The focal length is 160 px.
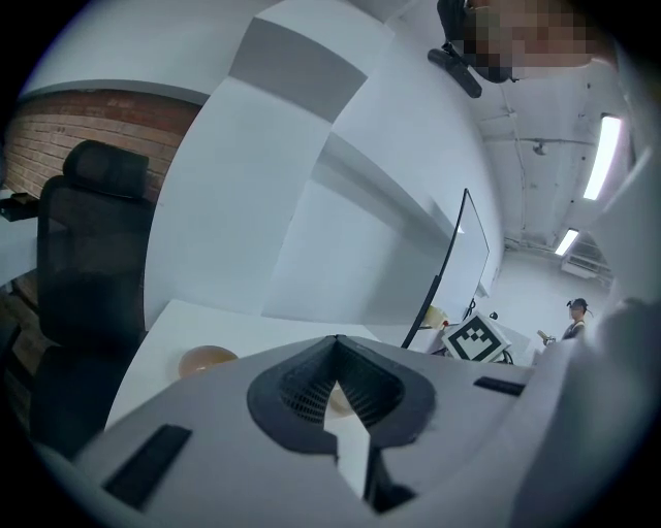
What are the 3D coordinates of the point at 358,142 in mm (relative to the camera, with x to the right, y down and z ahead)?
(102, -473, 531)

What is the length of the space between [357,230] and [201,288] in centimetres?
72.8

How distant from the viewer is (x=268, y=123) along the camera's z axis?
1.187ft

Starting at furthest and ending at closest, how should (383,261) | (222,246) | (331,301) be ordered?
(383,261) > (331,301) > (222,246)

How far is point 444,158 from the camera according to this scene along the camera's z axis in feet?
2.71

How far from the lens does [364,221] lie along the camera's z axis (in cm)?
82.1

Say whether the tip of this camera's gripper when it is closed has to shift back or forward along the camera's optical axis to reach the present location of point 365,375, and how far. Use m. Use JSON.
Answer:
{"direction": "back", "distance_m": 0.037}

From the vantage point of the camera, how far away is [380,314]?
1.10m

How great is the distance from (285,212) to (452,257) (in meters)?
0.92

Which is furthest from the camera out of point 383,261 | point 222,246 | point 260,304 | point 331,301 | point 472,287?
point 472,287

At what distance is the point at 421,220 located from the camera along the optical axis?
97.1cm

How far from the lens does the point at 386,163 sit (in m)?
0.62

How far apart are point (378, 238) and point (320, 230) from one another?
37.1cm

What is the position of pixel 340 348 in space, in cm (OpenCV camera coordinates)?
(0.5, 5.9, 9.6)

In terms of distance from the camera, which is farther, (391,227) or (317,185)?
(391,227)

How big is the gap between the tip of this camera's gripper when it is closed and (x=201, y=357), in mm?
308

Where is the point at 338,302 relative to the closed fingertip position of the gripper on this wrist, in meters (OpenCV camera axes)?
(0.020, 0.190, 0.774)

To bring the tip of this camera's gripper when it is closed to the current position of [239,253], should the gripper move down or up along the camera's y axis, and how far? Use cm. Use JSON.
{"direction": "up", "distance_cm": 7.7}

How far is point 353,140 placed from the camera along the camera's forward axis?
1.705 feet

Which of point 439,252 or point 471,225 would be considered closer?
point 471,225

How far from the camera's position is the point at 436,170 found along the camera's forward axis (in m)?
0.80

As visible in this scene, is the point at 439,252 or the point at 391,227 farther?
the point at 439,252

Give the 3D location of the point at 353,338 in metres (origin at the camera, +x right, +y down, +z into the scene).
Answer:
(0.014, 0.054, 0.101)

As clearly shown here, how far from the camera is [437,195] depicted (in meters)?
0.85

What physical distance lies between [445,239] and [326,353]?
1.40 meters

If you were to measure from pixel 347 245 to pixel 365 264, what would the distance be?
17.4cm

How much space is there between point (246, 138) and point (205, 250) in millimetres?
351
